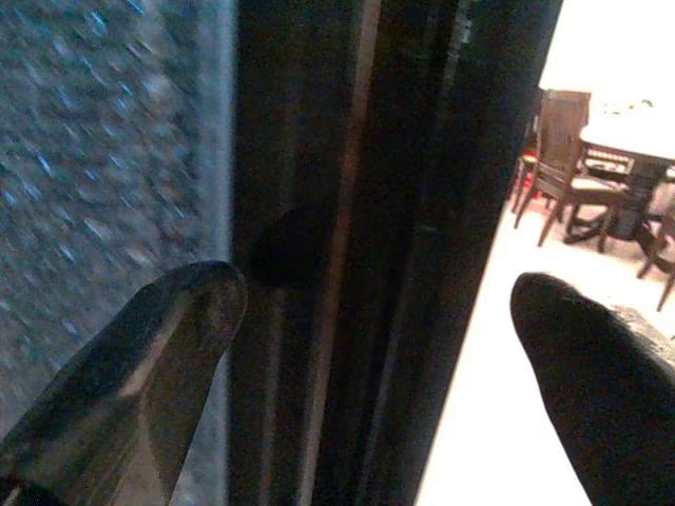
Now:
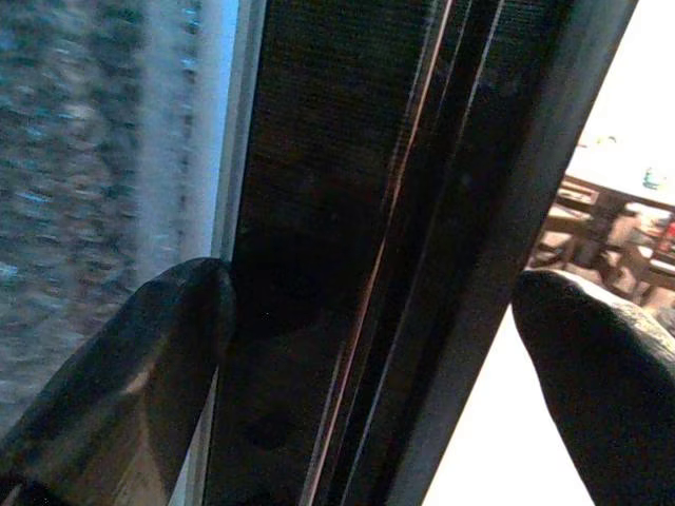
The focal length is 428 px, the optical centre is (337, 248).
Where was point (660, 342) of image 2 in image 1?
on the gripper
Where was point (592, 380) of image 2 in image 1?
on the gripper
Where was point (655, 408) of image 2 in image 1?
on the gripper
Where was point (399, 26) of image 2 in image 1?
out of view
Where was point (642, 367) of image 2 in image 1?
on the gripper
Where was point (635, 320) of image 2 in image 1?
on the gripper
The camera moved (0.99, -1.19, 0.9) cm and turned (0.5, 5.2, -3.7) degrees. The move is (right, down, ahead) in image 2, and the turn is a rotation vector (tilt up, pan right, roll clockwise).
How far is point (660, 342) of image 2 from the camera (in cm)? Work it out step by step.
In image 1: it moves with the camera, so can't triangulate
Depth by eye ≈ 6.5 cm
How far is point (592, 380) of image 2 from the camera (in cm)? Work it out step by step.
In image 1: it moves with the camera, so can't triangulate
Depth by eye ≈ 7.4 cm
